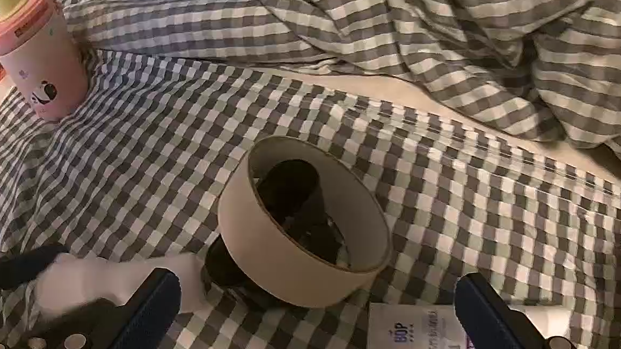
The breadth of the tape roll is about 3.0 inches.
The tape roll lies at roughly 5.0 inches from the camera.
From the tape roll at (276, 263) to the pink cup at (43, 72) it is 12.4 inches.
